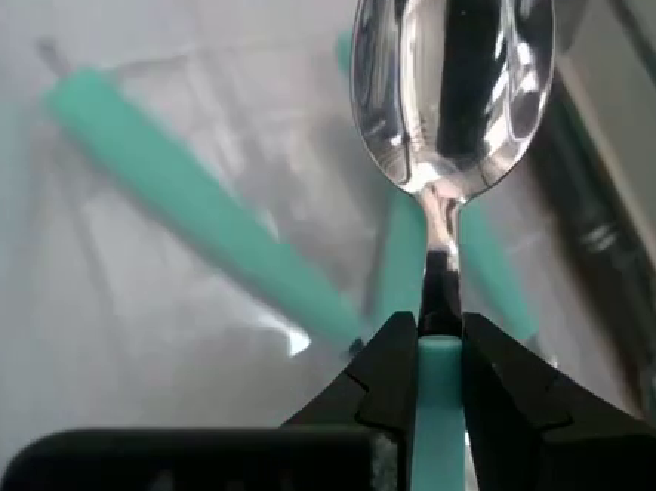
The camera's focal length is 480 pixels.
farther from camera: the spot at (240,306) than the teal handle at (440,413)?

Yep

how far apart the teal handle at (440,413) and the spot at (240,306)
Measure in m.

0.087 m

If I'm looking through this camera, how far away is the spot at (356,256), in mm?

168 mm

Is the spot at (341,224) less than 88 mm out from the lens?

Nope

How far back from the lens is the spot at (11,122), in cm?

15.9 cm

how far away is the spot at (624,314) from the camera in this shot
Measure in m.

0.172 m

